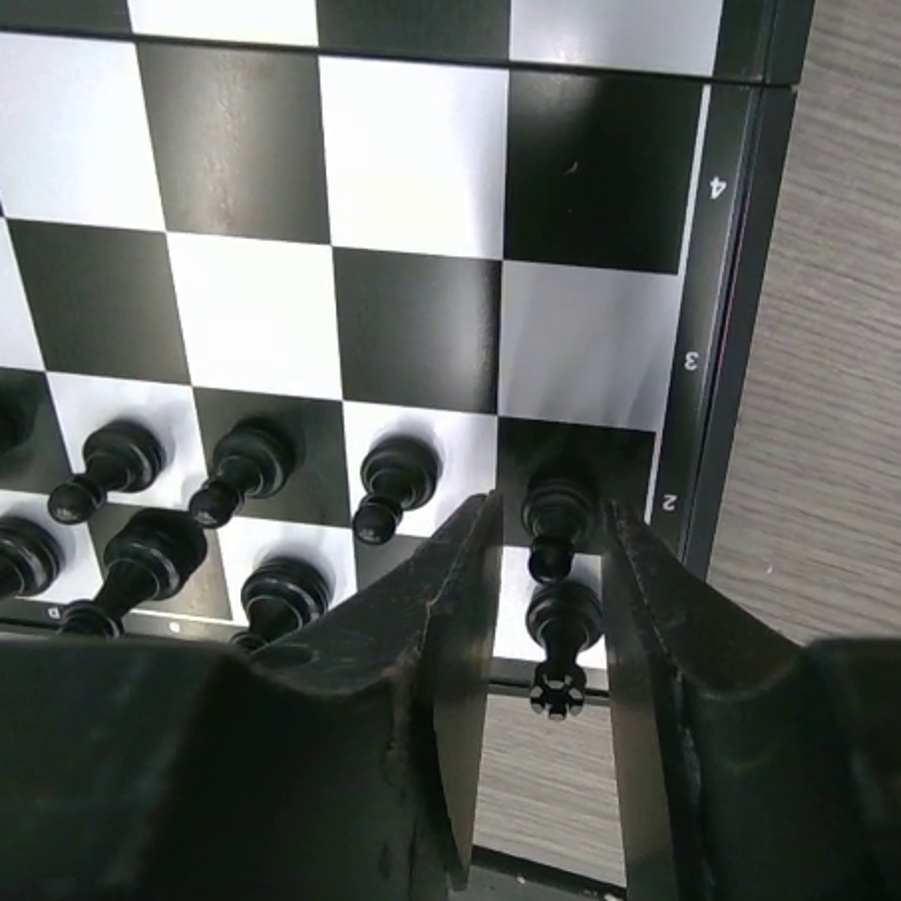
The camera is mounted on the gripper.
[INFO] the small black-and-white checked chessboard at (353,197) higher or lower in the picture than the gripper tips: higher
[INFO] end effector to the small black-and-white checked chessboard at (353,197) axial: 3.6 cm
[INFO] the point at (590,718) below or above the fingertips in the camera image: below
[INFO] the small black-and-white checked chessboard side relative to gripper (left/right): left
